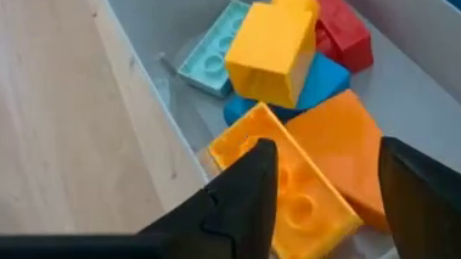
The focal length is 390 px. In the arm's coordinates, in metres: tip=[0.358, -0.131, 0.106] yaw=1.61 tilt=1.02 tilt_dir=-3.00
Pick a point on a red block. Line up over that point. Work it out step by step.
Red block: at (337, 24)
Spot straight below the gripper: (338, 217)
Error right in the image ≈ 0.006 m
Error up in the image ≈ 0.108 m
Image right, in the arm's axes = (cos(yaw), sin(yaw)) = (cos(1.61), sin(1.61)) = (-0.039, 0.999)
Image up, in the arm's axes = (-sin(yaw), cos(yaw)) = (-0.999, -0.039)
Move = error right × image right + error up × image up = 0.006 × (-0.039, 0.999) + 0.108 × (-0.999, -0.039) = (-0.108, 0.002) m
Goal = tip + move = (0.358, -0.131) + (-0.108, 0.002) = (0.250, -0.129) m
Distance to move = √((-0.108)² + 0.002²) = 0.108 m
Lined up already (within 0.02 m)? 0.108 ≥ 0.02, so no
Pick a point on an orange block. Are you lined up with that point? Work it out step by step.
Orange block: at (343, 163)
Spot straight below the gripper: (338, 217)
Error right in the image ≈ 0.003 m
Error up in the image ≈ 0.028 m
Image right, in the arm's axes = (cos(yaw), sin(yaw)) = (cos(1.61), sin(1.61)) = (-0.039, 0.999)
Image up, in the arm's axes = (-sin(yaw), cos(yaw)) = (-0.999, -0.039)
Move = error right × image right + error up × image up = 0.003 × (-0.039, 0.999) + 0.028 × (-0.999, -0.039) = (-0.028, 0.002) m
Goal = tip + move = (0.358, -0.131) + (-0.028, 0.002) = (0.330, -0.129) m
Distance to move = √((-0.028)² + 0.002²) = 0.028 m
Lined up (within 0.02 m)? 0.028 ≥ 0.02, so no
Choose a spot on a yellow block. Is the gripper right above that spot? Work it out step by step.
Yellow block: at (270, 49)
Spot straight below the gripper: (338, 217)
Error right in the image ≈ -0.024 m
Error up in the image ≈ 0.068 m
Image right, in the arm's axes = (cos(yaw), sin(yaw)) = (cos(1.61), sin(1.61)) = (-0.039, 0.999)
Image up, in the arm's axes = (-sin(yaw), cos(yaw)) = (-0.999, -0.039)
Move = error right × image right + error up × image up = -0.024 × (-0.039, 0.999) + 0.068 × (-0.999, -0.039) = (-0.067, -0.027) m
Goal = tip + move = (0.358, -0.131) + (-0.067, -0.027) = (0.291, -0.158) m
Distance to move = √((-0.067)² + (-0.027)²) = 0.072 m
Lined up (within 0.02 m)? 0.072 ≥ 0.02, so no
